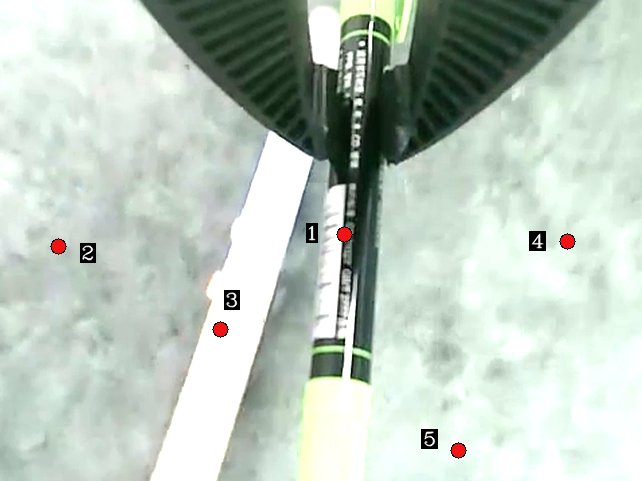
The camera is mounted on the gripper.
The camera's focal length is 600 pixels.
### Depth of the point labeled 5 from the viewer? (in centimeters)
About 13 cm from the camera.

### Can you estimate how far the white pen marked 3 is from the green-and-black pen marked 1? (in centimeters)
Roughly 4 cm.

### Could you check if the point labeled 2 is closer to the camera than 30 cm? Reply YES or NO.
YES

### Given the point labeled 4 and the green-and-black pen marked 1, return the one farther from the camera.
Looks like the point labeled 4.

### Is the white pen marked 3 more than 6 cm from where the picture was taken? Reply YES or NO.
YES

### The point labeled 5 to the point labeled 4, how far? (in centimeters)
Estimated: 6 cm.

